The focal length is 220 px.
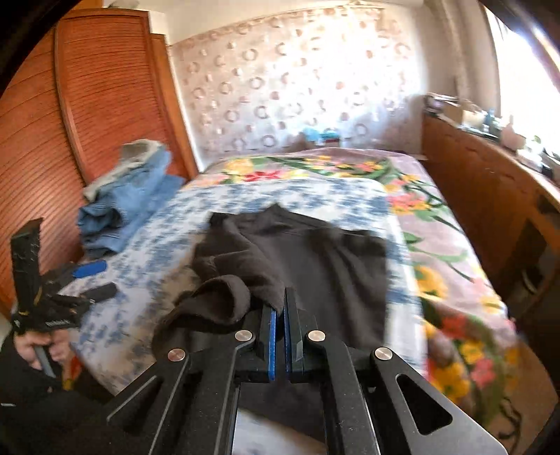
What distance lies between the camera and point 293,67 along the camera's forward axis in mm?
1511

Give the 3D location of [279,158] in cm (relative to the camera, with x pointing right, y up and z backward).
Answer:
(0.7, 53.5, -136.0)

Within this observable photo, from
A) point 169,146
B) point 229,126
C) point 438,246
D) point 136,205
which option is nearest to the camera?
point 136,205

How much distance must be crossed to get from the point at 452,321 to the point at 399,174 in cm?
86.7

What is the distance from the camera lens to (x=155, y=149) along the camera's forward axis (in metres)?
0.436

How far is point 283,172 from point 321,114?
102.9cm

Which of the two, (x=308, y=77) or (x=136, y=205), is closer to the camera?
(x=136, y=205)

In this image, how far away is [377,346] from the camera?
0.171 metres

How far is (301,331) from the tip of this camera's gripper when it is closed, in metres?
0.047

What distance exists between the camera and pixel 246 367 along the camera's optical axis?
0.214 feet

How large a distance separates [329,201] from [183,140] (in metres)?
2.228

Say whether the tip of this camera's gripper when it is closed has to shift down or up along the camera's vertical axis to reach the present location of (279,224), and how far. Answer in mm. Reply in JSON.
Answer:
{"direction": "up", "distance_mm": 62}

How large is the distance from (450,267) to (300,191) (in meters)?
0.512

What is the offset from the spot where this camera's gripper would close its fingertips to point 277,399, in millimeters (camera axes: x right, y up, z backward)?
(-2, -99, -24)

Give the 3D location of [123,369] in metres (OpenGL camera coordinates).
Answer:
(-0.191, -0.157, -0.185)

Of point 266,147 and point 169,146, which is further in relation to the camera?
point 266,147

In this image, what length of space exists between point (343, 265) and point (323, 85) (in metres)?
1.969

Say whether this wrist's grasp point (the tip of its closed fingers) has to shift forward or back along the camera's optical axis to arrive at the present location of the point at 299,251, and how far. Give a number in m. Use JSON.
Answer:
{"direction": "forward", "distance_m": 0.155}

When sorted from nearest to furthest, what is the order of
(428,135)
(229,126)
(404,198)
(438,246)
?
(438,246) < (404,198) < (428,135) < (229,126)

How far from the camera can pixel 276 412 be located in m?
0.145

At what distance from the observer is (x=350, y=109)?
1.657m

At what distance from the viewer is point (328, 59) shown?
54.86 inches

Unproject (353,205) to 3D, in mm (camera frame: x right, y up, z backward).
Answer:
(132, 62, -365)

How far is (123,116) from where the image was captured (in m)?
0.797

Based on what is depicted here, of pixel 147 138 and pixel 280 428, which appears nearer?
pixel 280 428

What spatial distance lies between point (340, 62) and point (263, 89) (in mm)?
763

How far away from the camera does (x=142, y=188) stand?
39.9cm
